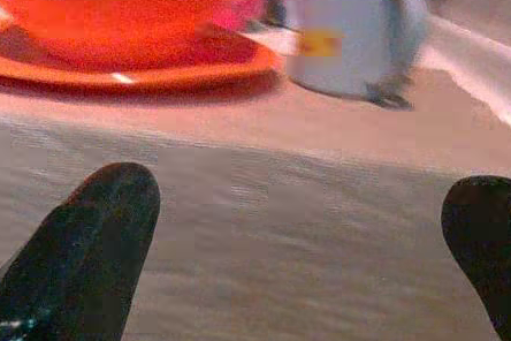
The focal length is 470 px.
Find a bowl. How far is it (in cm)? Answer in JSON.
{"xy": [100, 12], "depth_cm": 23.9}
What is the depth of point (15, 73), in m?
0.228
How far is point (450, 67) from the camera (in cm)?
36.8
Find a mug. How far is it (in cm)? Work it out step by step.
Position in the image: (361, 14)
Edges: (298, 24), (424, 38)
Size in pixels = √((424 − 298)² + (38 − 24)²) = 127 px
Real size ≈ 7.7 cm
Distance = focal length × real size / size in pixels = 470 × 7.7 / 127 = 28.5 cm
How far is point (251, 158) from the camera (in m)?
0.203
